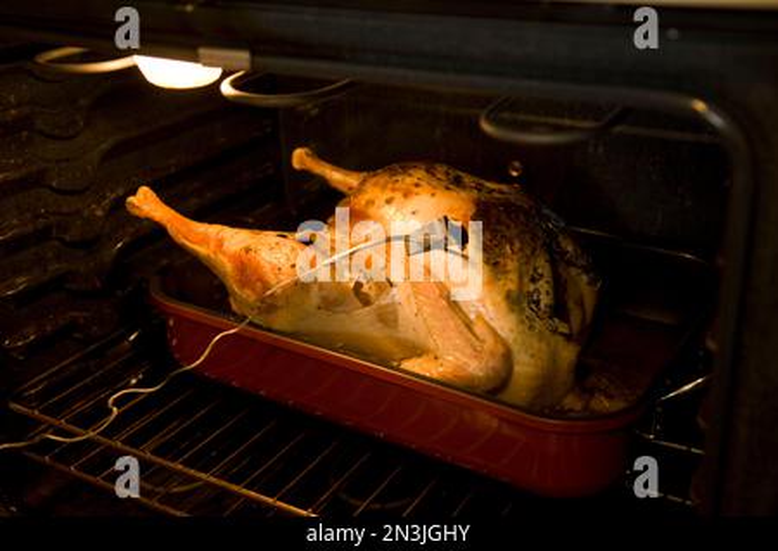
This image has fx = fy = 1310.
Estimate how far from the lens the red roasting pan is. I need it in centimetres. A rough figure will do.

99

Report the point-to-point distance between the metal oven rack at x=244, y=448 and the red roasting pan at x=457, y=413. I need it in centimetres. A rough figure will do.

22

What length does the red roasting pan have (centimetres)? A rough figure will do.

39

